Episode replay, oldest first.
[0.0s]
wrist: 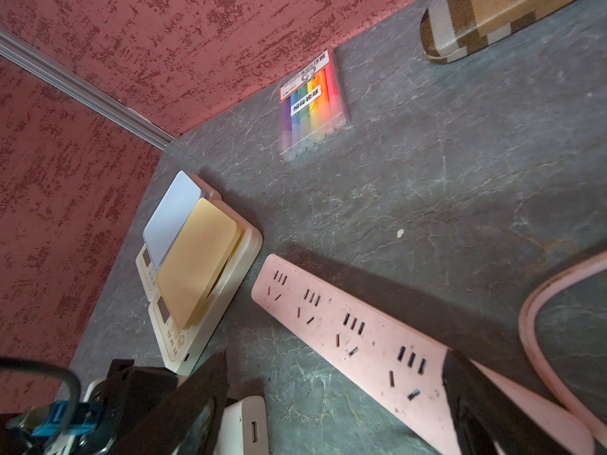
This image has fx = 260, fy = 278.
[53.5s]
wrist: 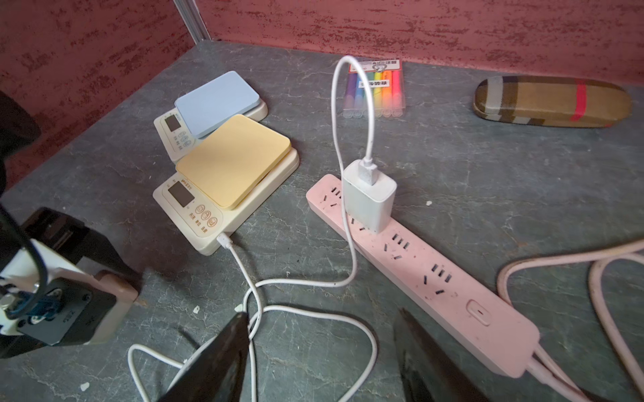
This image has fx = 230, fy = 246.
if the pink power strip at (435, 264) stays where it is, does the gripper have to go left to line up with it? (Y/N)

N

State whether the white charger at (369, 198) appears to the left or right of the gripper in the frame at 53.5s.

right

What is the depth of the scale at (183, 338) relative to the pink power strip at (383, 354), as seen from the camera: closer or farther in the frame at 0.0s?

farther

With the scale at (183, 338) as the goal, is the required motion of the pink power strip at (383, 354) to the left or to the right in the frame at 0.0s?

left

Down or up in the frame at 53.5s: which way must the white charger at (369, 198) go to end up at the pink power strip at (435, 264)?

down

